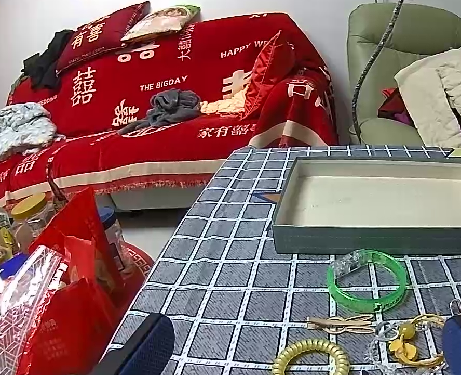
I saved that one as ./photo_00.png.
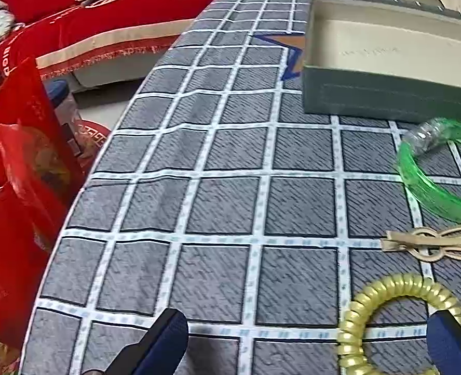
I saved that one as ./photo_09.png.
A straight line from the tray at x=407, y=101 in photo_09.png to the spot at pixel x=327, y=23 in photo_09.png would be 19.5 centimeters long.
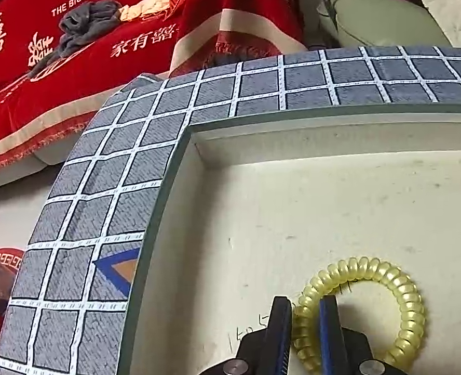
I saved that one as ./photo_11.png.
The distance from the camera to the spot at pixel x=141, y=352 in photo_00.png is 8.2 centimeters.
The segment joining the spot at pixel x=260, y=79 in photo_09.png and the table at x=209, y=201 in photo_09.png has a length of 12.5 centimeters.
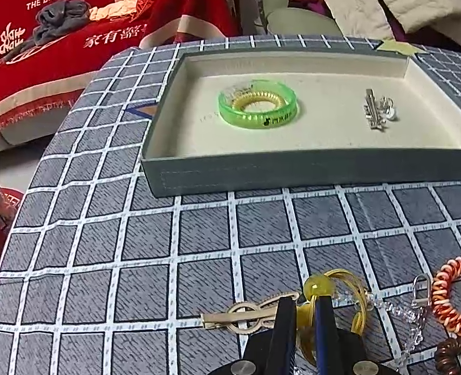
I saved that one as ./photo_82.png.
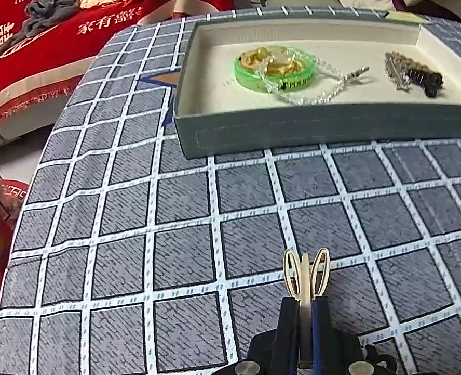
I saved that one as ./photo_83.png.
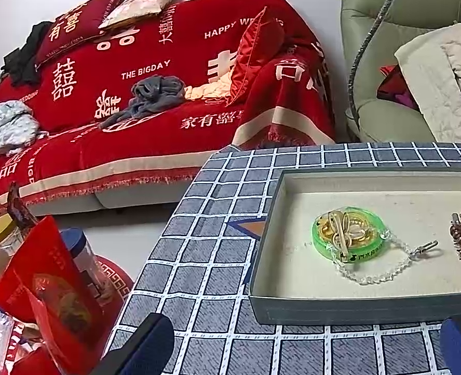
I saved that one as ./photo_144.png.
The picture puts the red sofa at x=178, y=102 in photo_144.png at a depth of 139.0 centimeters.
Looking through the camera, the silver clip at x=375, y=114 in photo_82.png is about 28.4 centimeters away.
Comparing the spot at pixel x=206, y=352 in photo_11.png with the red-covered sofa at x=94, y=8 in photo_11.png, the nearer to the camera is the spot at pixel x=206, y=352 in photo_11.png.
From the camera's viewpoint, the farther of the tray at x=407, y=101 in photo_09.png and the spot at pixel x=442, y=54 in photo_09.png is the spot at pixel x=442, y=54 in photo_09.png.
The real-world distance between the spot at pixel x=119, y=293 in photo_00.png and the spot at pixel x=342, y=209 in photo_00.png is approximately 46.9 centimeters.
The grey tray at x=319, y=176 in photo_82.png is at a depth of 22.3 centimeters.
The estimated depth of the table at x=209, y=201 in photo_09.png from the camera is 16.7 centimeters.
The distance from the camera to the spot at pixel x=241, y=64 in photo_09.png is 26.6 centimeters.
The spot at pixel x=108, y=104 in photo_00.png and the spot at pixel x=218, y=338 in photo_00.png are 194.4 centimeters apart.
